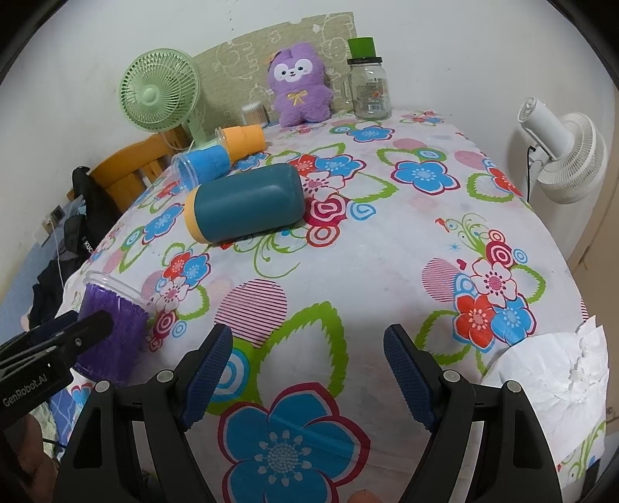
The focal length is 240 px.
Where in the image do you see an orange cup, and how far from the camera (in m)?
[241,140], 0.361 m

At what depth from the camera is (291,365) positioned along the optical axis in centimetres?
13.5

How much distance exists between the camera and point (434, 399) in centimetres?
6.2

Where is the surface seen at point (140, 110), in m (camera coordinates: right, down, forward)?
(-0.387, -0.356, 0.361)

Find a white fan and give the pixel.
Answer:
(561, 154)

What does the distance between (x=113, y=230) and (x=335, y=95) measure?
0.616 meters

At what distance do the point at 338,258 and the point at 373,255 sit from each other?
0.090 ft

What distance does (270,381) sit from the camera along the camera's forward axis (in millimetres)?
131

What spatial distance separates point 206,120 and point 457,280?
0.754m

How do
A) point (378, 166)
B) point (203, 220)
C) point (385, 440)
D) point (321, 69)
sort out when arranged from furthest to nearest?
point (321, 69), point (378, 166), point (203, 220), point (385, 440)

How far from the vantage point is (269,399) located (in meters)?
0.123

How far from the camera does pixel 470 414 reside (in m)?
0.049

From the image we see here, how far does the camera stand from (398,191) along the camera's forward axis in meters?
0.227

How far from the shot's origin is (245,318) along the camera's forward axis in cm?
16.6

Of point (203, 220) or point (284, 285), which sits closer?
point (284, 285)

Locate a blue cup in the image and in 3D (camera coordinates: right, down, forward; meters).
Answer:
(203, 164), at (-0.157, -0.151, 0.312)

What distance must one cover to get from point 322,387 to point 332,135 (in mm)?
403

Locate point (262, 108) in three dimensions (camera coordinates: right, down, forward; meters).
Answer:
(-0.120, -0.413, 0.527)

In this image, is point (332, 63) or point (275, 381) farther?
point (332, 63)

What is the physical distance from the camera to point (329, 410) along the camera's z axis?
0.112 m
